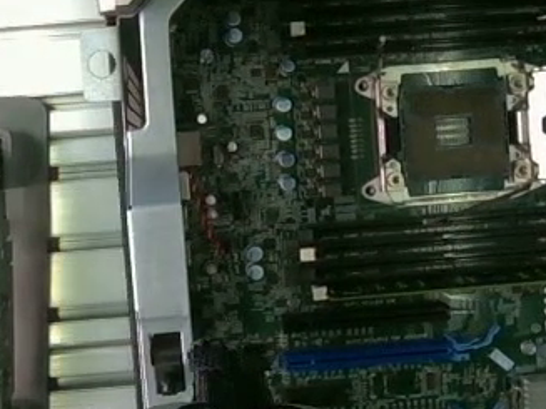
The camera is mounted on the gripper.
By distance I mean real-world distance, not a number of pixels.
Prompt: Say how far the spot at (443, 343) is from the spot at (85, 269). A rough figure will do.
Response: approx. 20 cm

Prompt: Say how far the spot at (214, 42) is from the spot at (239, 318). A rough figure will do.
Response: approx. 15 cm

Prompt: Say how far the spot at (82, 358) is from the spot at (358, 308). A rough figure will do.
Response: approx. 16 cm

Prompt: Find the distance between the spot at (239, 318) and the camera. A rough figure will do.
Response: approx. 36 cm

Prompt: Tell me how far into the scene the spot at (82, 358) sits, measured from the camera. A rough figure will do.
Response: approx. 36 cm

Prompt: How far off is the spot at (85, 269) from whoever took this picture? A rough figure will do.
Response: approx. 36 cm

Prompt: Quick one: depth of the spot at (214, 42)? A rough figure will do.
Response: approx. 34 cm

